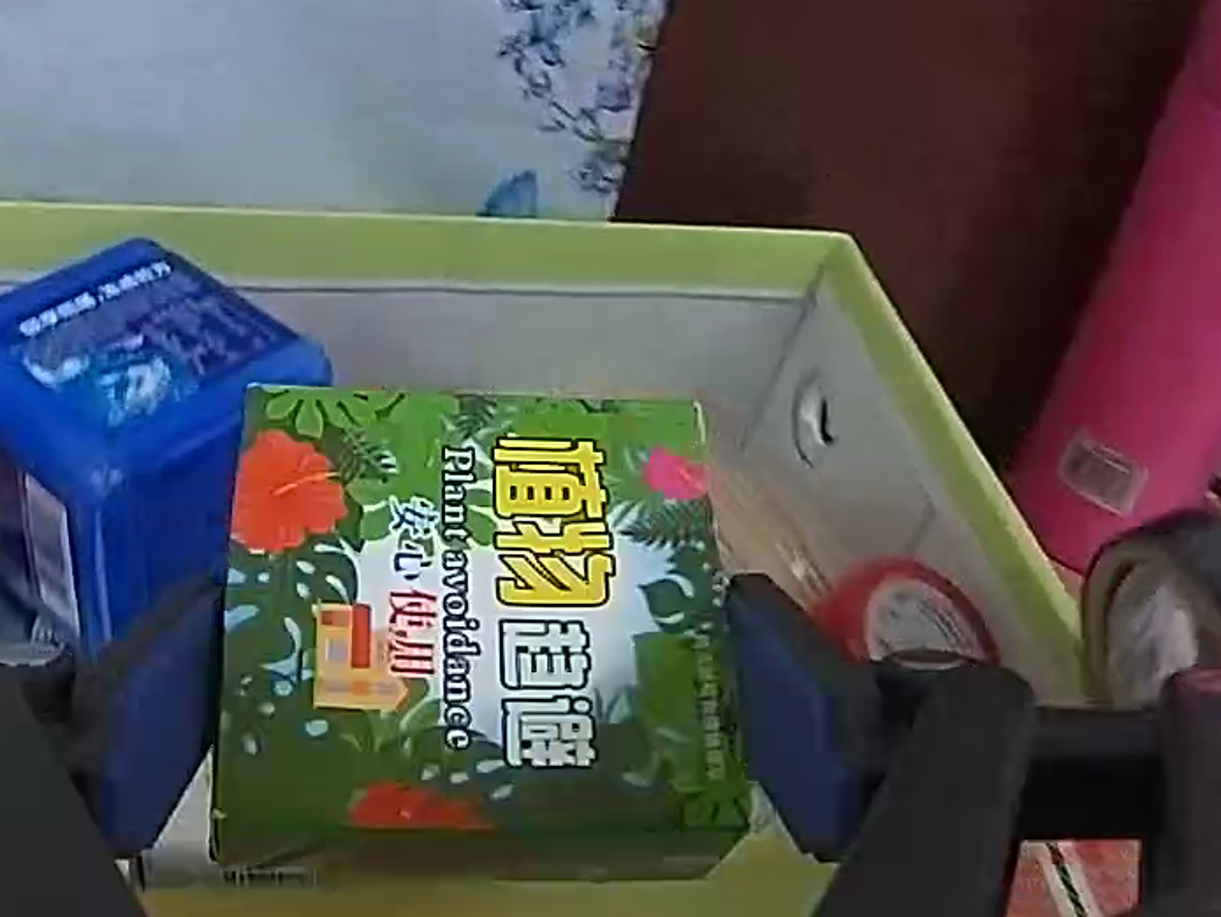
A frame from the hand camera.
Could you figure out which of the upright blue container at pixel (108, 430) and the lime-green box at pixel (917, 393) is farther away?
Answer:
The lime-green box
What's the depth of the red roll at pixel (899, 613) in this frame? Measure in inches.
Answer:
About 9.9 in
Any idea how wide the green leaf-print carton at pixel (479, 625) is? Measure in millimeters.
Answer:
About 53 mm
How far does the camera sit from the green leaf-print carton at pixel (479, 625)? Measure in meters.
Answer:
About 0.135 m
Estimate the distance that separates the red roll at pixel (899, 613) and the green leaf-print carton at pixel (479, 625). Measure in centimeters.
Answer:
About 14.8 cm
